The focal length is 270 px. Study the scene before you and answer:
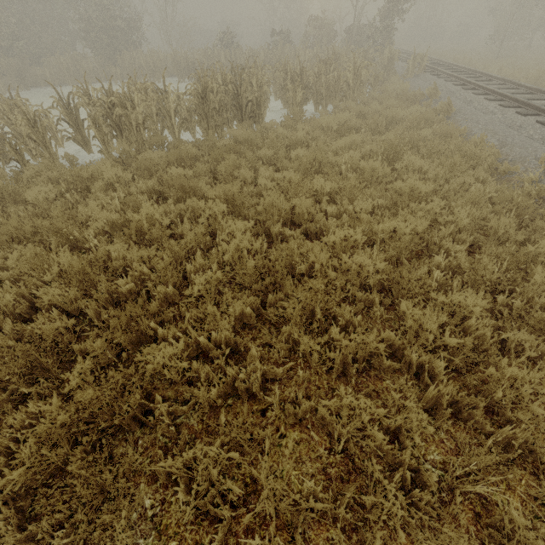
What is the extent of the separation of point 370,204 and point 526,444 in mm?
3726

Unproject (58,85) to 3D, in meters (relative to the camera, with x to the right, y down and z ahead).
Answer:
(-15.89, -13.87, 20.22)

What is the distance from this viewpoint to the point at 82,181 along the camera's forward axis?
6168 millimetres

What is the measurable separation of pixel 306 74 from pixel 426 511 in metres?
13.4

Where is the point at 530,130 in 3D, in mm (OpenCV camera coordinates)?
(6876, -3772, 7250)

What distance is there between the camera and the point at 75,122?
820cm

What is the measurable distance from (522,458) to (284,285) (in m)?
2.75

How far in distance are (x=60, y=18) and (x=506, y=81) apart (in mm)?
32524

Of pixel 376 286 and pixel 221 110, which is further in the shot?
pixel 221 110

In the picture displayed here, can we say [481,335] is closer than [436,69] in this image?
Yes

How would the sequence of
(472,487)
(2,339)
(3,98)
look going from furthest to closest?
(3,98), (2,339), (472,487)

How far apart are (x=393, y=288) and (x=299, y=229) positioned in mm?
1893

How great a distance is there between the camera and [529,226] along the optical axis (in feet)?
15.6

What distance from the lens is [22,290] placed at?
3734mm

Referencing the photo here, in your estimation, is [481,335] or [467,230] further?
[467,230]

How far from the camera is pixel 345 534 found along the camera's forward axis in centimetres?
210

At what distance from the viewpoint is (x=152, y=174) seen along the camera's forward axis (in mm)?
6578

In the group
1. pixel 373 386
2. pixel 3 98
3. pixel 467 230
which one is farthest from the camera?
pixel 3 98

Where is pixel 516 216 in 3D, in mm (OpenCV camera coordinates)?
(4249, -971, 4746)

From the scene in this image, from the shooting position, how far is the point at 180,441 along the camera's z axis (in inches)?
94.5

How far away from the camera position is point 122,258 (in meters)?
4.34

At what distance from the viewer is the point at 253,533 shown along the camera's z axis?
6.95 ft
